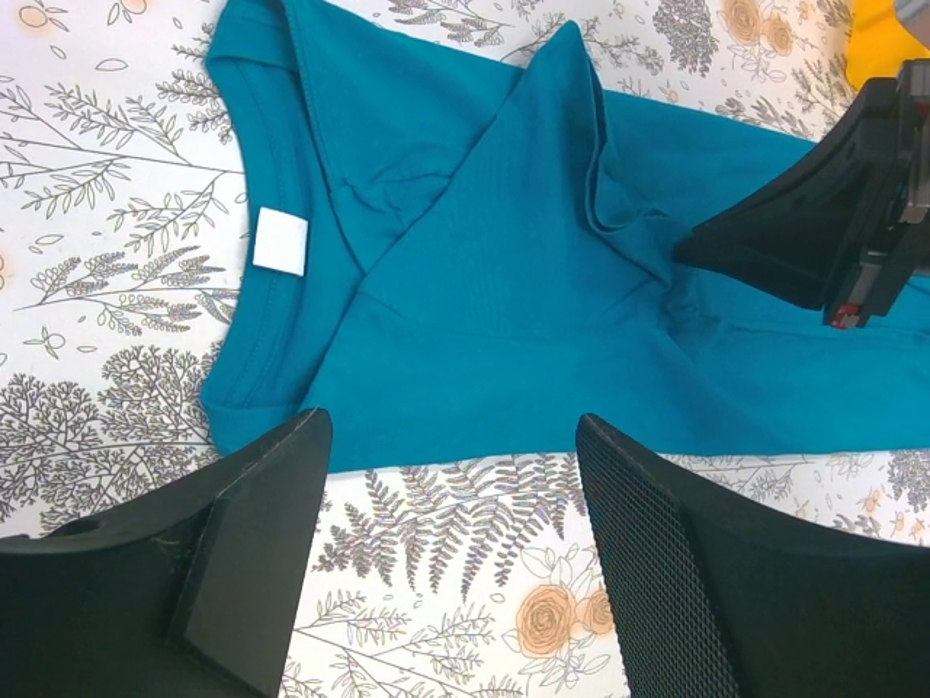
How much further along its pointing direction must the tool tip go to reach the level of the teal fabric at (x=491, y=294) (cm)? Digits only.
13.3

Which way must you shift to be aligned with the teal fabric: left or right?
right

